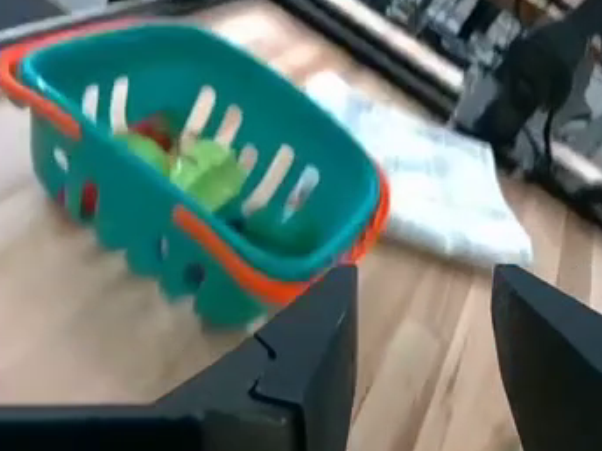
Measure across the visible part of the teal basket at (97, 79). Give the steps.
True size ≈ 17.0 cm
Edges: (103, 245), (260, 64)
Apparent size = √((260 − 103)² + (245 − 64)²) = 240 px
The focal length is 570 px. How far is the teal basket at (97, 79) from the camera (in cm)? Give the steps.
Depth = focal length × true size / apparent size = 570 × 17.0 / 240 = 40.4 cm
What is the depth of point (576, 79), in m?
0.709
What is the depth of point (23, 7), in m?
1.856
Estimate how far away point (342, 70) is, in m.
0.716
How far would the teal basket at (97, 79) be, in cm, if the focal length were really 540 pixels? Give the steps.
Depth = focal length × true size / apparent size = 540 × 17.0 / 240 = 38.2 cm
